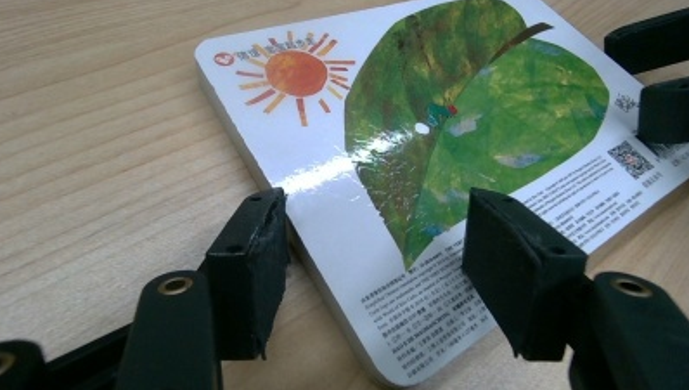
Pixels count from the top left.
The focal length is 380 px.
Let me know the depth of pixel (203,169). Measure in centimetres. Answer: about 11.9 centimetres
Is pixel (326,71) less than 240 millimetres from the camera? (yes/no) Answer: yes
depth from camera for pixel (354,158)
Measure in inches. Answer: about 4.4 inches
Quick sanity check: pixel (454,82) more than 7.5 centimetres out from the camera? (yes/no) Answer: yes
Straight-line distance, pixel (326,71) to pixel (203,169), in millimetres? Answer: about 54 millimetres
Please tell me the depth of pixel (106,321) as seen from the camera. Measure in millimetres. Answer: about 91 millimetres
